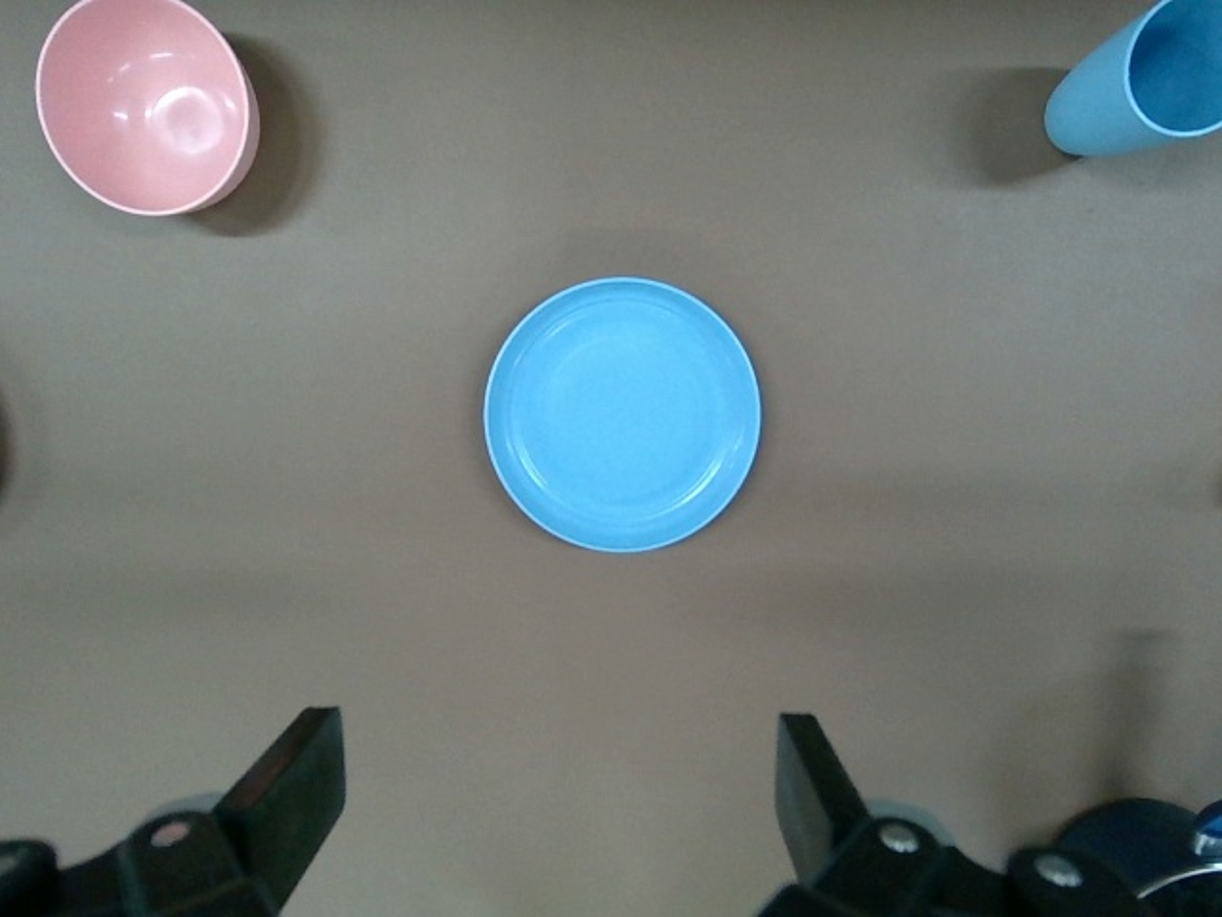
Question: Do you see a blue plate anywhere?
Answer: yes

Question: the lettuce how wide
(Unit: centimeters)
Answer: I can't tell, because I don't see any lettuce.

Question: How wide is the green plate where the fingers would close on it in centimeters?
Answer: I can't see the green plate here.

